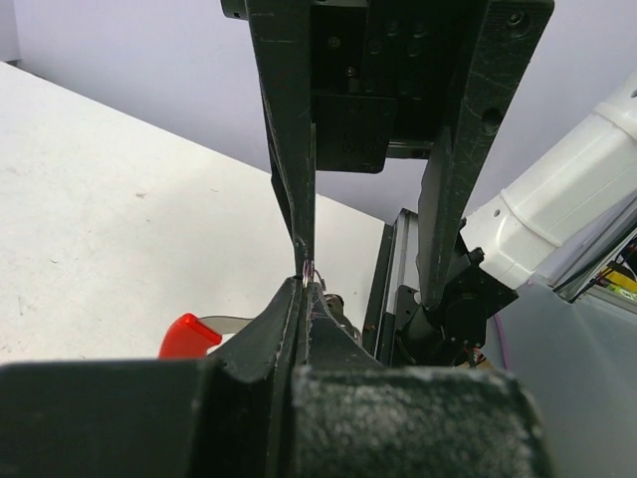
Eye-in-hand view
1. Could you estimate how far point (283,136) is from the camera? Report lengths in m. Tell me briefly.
Roughly 0.144 m.
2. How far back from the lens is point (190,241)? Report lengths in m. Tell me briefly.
It's roughly 0.460 m from the lens.
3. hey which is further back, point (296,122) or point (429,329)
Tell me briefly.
My answer is point (429,329).
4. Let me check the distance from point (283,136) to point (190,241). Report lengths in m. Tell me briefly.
Estimated: 0.346 m.
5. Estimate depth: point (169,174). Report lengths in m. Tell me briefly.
0.550 m from the camera.
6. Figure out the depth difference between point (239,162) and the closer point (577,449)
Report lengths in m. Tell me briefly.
About 0.233 m further away.
